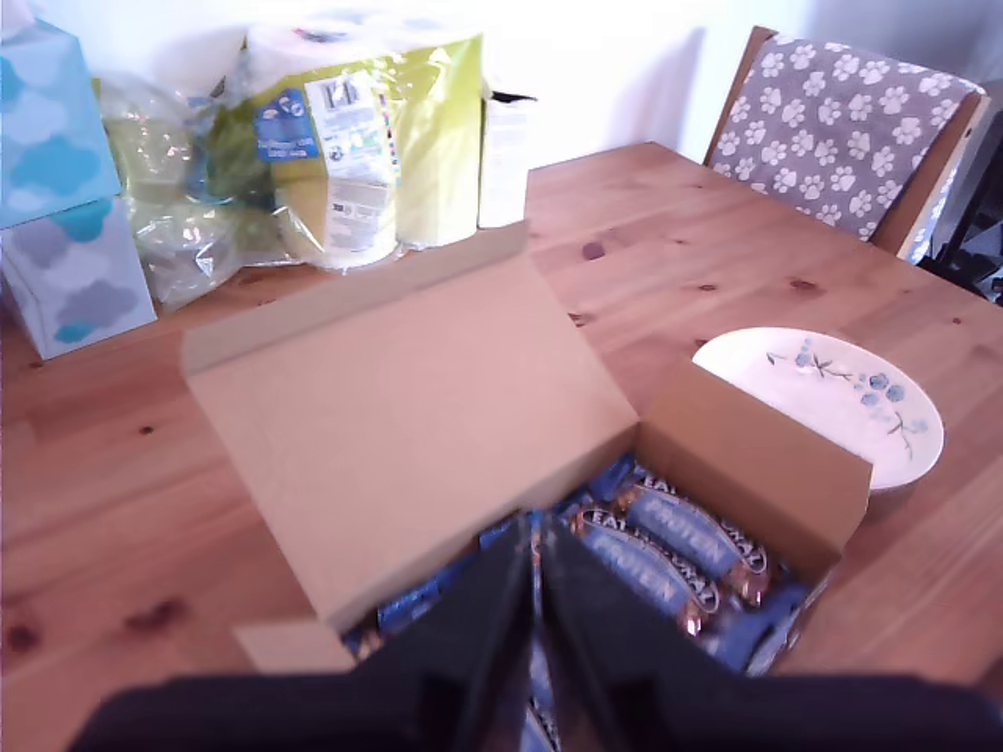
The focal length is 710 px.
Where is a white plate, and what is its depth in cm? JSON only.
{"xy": [820, 379], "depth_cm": 55.8}
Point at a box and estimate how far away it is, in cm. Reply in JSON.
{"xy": [57, 168], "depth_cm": 45.6}
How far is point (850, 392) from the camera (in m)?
0.548
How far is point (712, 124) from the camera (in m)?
1.044
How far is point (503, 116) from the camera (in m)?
0.662
